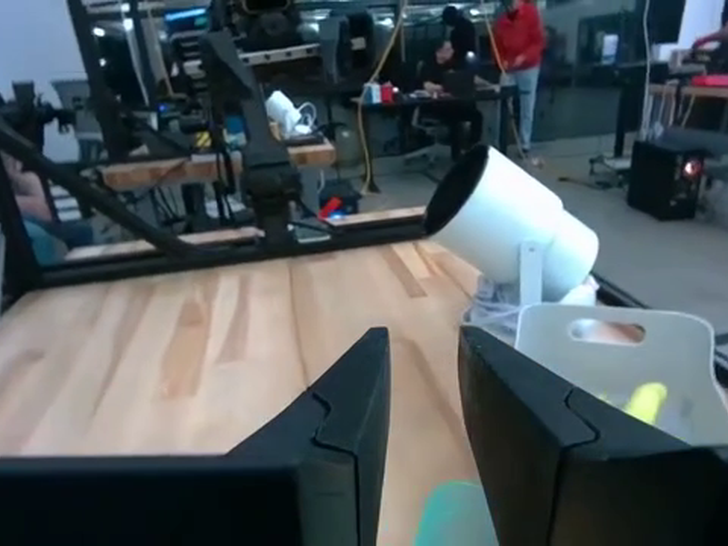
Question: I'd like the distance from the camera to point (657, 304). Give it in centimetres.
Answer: 229.2 cm.

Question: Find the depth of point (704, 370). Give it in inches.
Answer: 13.5 in.

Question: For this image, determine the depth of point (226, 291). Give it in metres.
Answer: 0.678 m.

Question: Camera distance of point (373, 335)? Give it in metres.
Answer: 0.098 m.

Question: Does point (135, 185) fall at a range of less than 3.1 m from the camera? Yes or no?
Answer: Yes.

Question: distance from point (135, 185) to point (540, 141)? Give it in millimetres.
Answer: 4412 mm.

